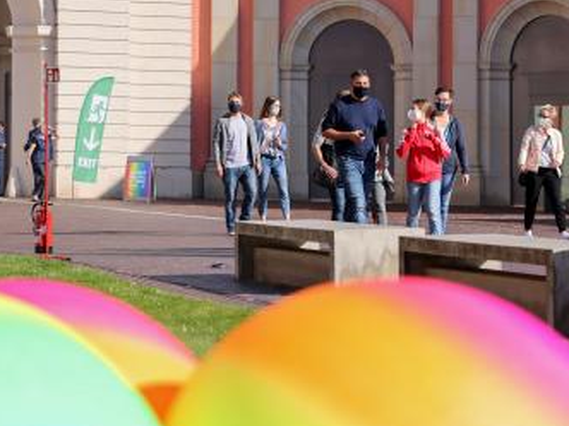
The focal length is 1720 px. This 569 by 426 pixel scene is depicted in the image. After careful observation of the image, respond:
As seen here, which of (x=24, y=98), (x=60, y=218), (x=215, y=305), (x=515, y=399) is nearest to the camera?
(x=515, y=399)

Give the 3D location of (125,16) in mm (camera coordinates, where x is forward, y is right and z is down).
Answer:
(35753, -3302, -4113)

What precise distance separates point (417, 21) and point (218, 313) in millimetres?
25680

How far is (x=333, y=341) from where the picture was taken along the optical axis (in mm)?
3225

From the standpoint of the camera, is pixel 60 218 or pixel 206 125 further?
pixel 206 125

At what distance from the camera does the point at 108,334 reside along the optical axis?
3788mm

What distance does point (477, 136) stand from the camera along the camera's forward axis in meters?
35.8

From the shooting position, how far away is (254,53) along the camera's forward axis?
123 feet

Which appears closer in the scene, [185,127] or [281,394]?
[281,394]

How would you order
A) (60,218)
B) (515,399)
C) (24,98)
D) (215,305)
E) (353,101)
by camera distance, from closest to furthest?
(515,399), (215,305), (353,101), (60,218), (24,98)

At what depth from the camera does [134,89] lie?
3617cm

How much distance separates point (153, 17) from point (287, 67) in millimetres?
3152

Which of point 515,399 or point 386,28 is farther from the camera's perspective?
point 386,28

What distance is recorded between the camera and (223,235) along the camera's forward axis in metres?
22.5

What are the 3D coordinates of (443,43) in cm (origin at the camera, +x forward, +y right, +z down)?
(3658, 334, -358)

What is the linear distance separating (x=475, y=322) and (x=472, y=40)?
33.2 metres

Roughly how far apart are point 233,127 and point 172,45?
1611cm

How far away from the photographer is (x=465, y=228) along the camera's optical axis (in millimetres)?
24605

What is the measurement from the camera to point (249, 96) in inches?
1480

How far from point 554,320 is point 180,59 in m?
26.1

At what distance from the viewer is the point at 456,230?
23.9 meters

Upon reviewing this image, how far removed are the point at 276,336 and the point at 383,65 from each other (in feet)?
113

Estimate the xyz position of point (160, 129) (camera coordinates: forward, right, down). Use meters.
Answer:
(36.35, -2.63, -1.78)
